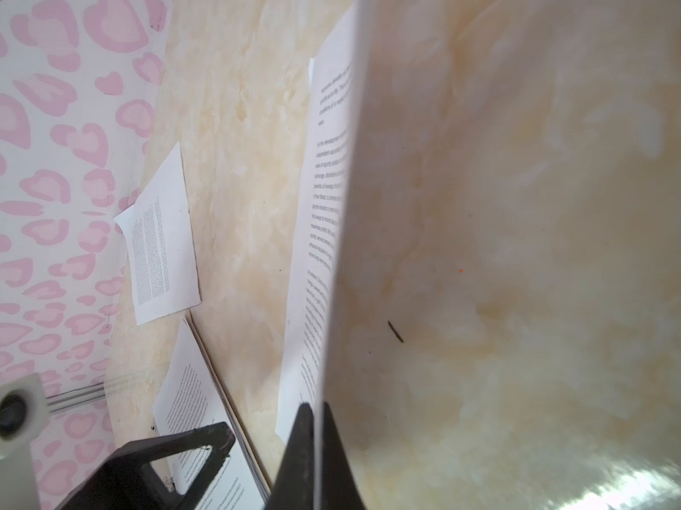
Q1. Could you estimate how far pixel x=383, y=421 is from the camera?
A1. 18.5 cm.

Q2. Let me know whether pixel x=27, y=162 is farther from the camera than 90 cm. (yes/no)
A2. No.

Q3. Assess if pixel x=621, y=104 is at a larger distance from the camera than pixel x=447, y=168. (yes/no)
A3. No.

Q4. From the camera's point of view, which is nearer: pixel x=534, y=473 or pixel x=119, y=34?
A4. Pixel x=534, y=473.

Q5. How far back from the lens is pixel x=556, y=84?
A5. 12.9 cm.

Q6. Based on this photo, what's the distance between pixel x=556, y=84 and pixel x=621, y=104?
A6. 2.3 cm.

